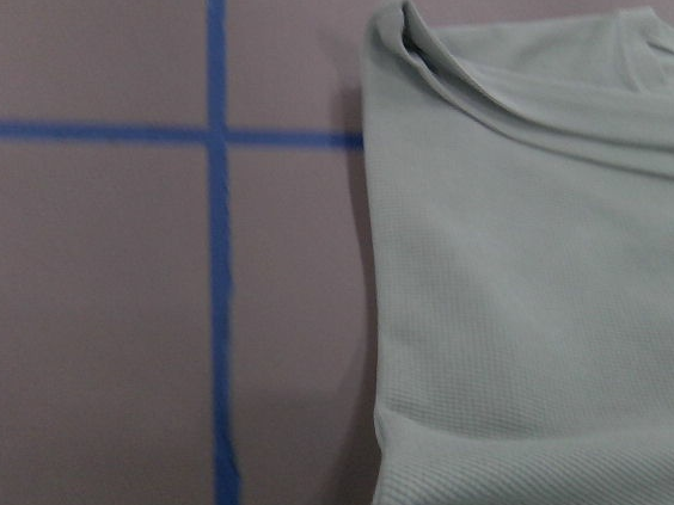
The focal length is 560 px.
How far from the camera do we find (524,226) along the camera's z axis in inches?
11.22

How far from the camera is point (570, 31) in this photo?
352mm

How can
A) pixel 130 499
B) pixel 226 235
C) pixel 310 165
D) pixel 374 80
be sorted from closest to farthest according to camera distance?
pixel 130 499
pixel 226 235
pixel 310 165
pixel 374 80

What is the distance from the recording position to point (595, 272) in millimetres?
276

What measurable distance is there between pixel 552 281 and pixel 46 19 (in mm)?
319

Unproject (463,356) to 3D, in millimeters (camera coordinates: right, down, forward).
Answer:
(55, 45, 243)

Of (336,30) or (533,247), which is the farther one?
(336,30)

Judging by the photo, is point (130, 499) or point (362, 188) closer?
point (130, 499)

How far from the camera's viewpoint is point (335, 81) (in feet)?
1.040

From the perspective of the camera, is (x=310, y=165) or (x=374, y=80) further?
(x=374, y=80)

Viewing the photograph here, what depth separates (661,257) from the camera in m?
0.281

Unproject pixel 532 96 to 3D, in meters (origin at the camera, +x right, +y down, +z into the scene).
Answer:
(0.112, -0.090, 0.320)

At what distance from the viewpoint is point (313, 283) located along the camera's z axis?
26.3cm

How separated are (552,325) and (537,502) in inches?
3.42

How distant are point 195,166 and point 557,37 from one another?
9.37 inches

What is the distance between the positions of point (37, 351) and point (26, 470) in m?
0.048

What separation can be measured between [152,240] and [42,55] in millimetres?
139

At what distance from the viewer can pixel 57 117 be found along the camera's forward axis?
0.958 ft

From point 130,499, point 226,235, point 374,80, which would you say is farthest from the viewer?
point 374,80

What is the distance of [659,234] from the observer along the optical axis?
286 millimetres

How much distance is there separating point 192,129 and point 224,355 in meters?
0.125

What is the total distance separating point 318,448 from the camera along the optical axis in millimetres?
232

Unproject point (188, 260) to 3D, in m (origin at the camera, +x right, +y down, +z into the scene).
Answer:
(-0.070, 0.004, 0.262)
